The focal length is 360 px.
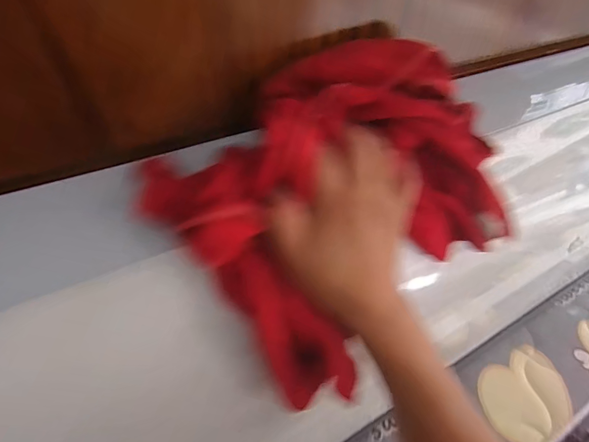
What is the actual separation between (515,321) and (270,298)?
2.707 ft

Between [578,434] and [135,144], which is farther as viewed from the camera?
[578,434]

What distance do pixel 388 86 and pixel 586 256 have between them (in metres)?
1.018

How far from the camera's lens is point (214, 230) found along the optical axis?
21.0 cm

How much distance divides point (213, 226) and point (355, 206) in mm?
89

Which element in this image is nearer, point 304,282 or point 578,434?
point 304,282

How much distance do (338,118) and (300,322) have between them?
138mm

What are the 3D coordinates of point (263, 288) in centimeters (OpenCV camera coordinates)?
(-1.9, 4.1, 22.2)

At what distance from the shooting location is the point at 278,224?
0.730 ft

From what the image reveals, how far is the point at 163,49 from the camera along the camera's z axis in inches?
8.30

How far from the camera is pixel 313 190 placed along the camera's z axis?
225 mm

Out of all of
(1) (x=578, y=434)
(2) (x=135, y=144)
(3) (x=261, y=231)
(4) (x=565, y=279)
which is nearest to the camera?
(3) (x=261, y=231)

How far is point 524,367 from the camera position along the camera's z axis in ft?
2.628

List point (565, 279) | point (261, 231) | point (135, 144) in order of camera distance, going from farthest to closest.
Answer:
point (565, 279), point (135, 144), point (261, 231)

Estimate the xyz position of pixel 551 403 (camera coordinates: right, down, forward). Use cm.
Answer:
(56.1, 39.8, 74.4)

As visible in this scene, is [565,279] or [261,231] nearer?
[261,231]

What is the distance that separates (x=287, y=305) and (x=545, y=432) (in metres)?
0.805

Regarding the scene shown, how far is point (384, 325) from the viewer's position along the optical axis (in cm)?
23.2

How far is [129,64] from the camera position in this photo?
8.03 inches

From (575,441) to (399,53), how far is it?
0.879m

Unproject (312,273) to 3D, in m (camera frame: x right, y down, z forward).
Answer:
(0.011, 0.033, 0.222)

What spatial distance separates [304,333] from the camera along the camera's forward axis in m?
0.228

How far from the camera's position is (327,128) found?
233 millimetres
